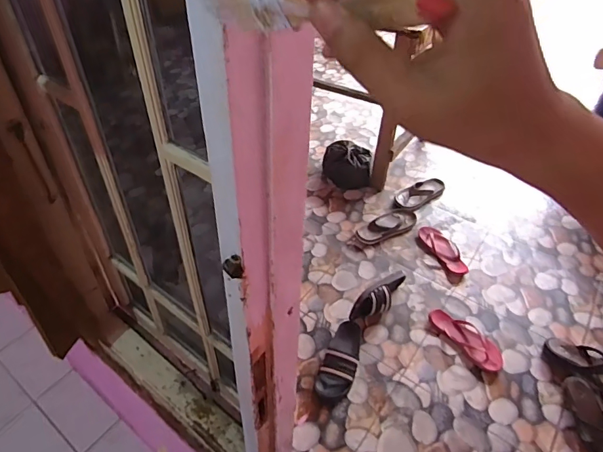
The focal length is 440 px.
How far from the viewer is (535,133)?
216 mm

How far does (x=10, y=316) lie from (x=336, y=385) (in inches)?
57.59

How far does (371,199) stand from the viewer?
1983 millimetres

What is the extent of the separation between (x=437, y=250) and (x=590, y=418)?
683 mm

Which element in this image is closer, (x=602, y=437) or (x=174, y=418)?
(x=174, y=418)

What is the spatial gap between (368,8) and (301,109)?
0.179 metres

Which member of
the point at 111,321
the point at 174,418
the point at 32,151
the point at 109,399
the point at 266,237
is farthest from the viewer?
the point at 109,399

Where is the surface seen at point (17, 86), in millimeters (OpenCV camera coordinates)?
(-536, -263, 780)

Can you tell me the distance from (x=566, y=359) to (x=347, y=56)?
4.943 feet

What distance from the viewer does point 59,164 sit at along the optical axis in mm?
909

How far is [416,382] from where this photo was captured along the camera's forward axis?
1352 mm

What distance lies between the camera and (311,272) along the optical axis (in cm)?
163.1

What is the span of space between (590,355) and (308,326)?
0.869m

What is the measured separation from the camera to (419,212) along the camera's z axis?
1914 millimetres

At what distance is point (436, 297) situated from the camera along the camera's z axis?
1587mm

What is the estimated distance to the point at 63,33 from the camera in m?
0.600

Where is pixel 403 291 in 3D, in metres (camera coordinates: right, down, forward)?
(0.359, 0.230, 1.589)

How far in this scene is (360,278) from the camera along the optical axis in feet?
5.262

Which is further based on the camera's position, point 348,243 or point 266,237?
point 348,243

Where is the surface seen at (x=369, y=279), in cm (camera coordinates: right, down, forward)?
(23.8, 18.6, 157.9)

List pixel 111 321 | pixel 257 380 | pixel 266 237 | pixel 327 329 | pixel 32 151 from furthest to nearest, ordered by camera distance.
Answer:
pixel 327 329 > pixel 111 321 > pixel 32 151 > pixel 257 380 > pixel 266 237

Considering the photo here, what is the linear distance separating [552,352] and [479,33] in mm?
1492

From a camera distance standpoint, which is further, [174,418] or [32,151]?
[174,418]
